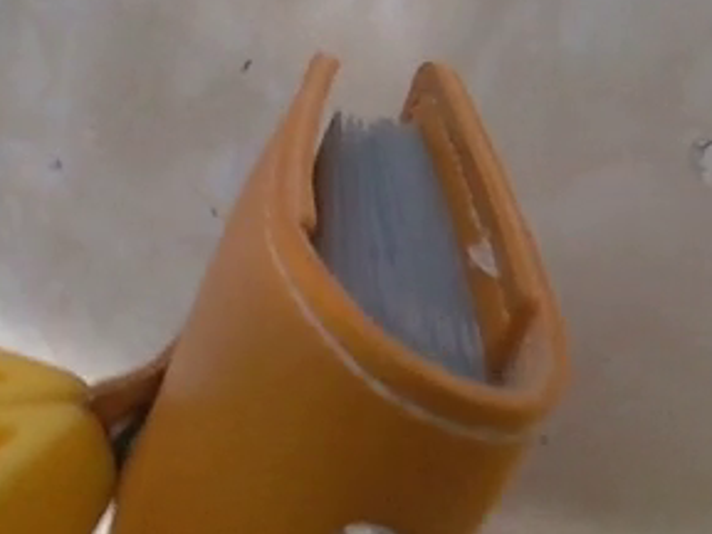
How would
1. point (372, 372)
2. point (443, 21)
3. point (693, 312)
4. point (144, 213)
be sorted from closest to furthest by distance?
point (372, 372) < point (693, 312) < point (443, 21) < point (144, 213)

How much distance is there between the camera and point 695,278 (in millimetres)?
136

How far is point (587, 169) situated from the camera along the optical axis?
0.15 m

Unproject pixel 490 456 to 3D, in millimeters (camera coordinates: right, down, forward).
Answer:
(10, 14, 71)

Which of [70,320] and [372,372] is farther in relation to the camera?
[70,320]

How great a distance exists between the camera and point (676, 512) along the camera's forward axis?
13.6 cm

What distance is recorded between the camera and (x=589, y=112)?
150mm

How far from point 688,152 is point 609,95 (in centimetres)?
1.6

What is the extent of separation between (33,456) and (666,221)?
91 mm

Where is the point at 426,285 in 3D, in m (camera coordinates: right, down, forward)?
(0.006, 0.002, 0.086)

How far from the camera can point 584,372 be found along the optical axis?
147mm

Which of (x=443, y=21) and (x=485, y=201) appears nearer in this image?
(x=485, y=201)

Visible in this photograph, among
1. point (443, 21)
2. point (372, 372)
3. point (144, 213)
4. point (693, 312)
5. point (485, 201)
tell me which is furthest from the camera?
point (144, 213)

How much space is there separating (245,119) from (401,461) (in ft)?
0.48

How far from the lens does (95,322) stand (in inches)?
9.41

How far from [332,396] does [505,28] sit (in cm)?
10.6

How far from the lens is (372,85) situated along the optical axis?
0.18 metres

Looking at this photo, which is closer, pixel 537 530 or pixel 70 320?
pixel 537 530

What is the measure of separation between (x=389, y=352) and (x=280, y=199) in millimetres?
21

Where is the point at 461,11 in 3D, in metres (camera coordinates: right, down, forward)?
(0.018, -0.044, 0.168)

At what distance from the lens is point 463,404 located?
0.224ft

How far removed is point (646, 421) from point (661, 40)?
0.181 ft

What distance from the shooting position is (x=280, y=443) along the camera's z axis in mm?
74
